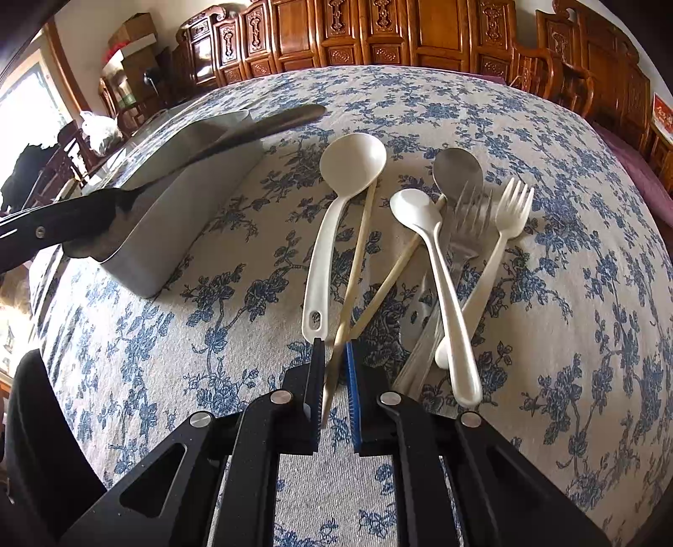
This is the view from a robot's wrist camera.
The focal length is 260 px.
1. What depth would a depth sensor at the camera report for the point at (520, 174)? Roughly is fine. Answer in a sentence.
I'd say 7 inches.
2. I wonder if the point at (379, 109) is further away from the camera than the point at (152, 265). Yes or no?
yes
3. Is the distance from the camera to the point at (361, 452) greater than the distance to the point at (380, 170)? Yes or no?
no
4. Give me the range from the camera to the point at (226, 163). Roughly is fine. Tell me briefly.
Looks like 8 inches.
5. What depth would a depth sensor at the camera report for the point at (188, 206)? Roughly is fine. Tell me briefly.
7 inches or so.
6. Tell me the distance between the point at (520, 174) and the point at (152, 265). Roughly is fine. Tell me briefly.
Somewhere around 13 inches.
